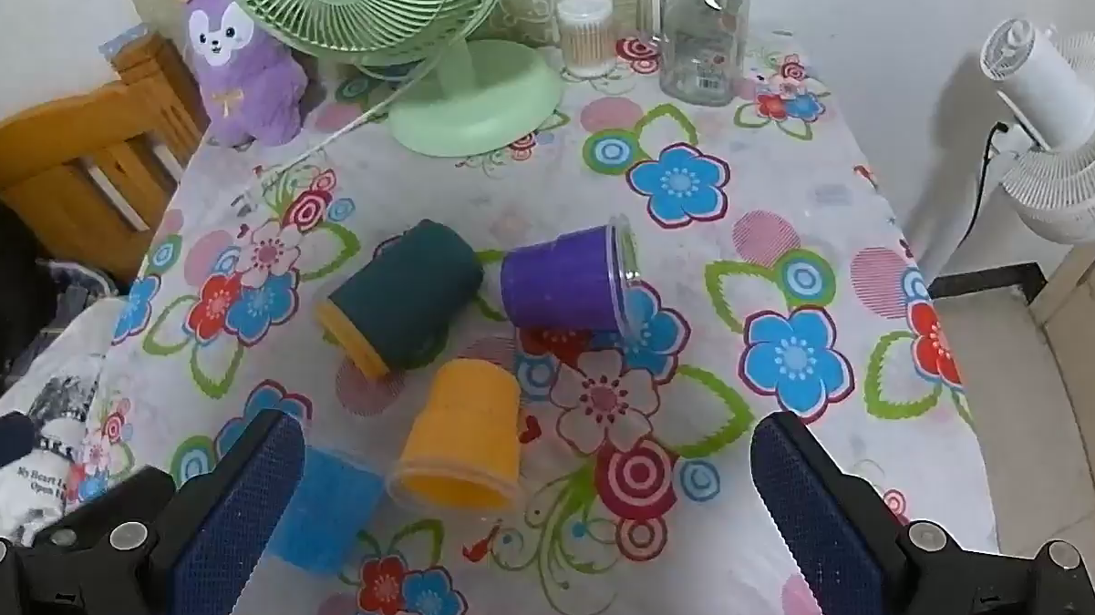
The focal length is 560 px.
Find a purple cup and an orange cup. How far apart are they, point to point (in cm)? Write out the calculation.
Purple cup: pixel (568, 282), depth ≈ 33.4 cm
Orange cup: pixel (462, 452), depth ≈ 26.8 cm
Gap in the image plane ≈ 10.0 cm
Depth gap = 33.4 - 26.8 = 6.6 cm
Distance = √(gap in the image plane² + depth gap²) = √(10.0² + 6.6²) = 12.0 cm
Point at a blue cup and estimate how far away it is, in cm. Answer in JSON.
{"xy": [335, 497], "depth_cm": 27.5}
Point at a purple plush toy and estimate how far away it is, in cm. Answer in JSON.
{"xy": [249, 77], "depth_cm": 50.7}
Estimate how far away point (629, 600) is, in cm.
26.6
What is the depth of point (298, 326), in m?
0.415
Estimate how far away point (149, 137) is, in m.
0.668
